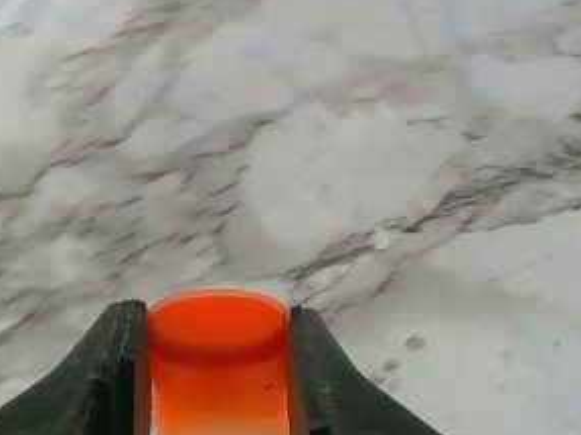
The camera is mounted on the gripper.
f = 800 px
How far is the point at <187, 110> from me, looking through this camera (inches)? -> ~9.7in.
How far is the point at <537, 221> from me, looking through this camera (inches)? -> ~9.4in.
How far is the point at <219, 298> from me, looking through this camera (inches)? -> ~5.6in.
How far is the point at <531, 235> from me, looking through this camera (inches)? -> ~9.5in.
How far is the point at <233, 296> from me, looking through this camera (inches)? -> ~5.6in.
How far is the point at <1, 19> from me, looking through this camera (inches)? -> ~9.8in.
